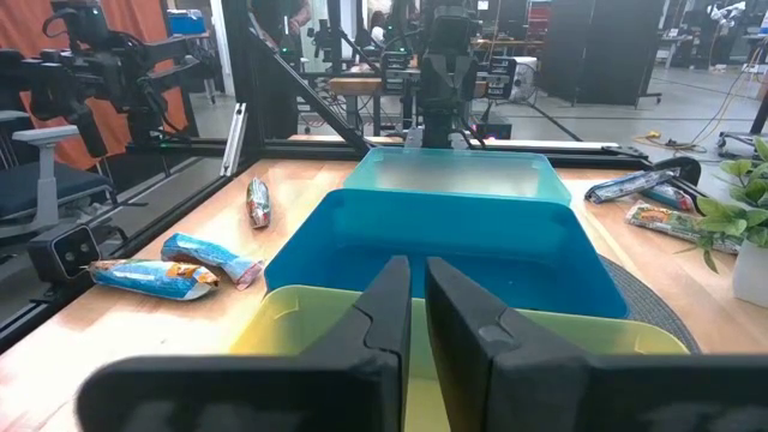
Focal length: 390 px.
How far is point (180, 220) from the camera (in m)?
0.531
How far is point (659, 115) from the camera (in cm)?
478.1
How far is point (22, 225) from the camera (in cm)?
138.9
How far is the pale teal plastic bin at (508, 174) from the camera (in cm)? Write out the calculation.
True size ≈ 25.5 cm
Edges: (358, 164), (559, 179)
Apparent size = √((559 - 358)² + (179 - 164)²) = 202 px
Depth = focal length · true size / apparent size = 390 · 25.5 / 202 = 49.2 cm
